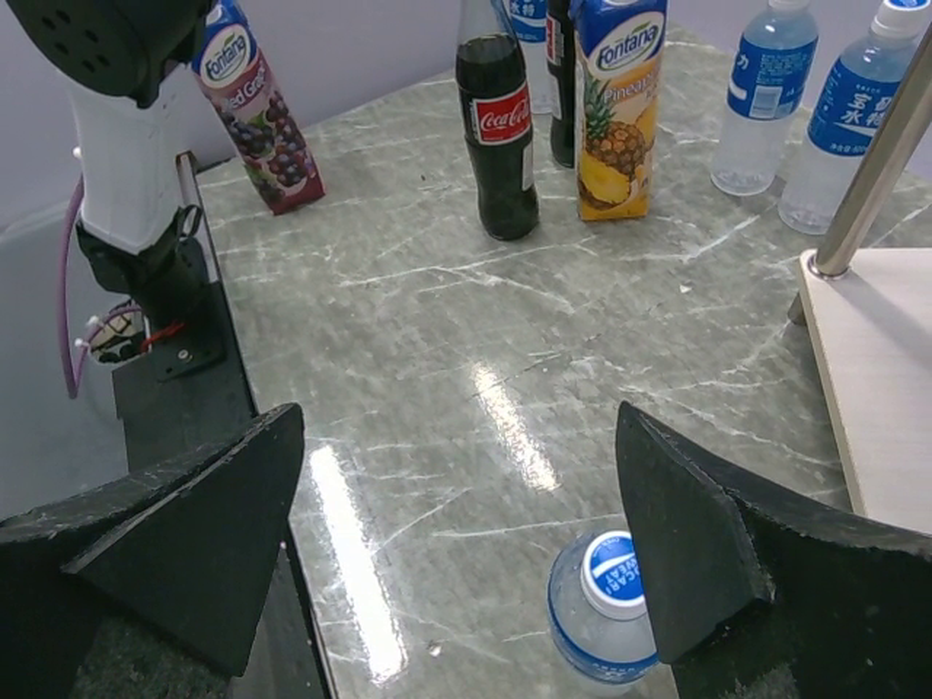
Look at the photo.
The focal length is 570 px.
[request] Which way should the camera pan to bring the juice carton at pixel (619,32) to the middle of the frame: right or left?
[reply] right
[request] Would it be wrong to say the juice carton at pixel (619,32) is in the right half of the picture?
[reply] no
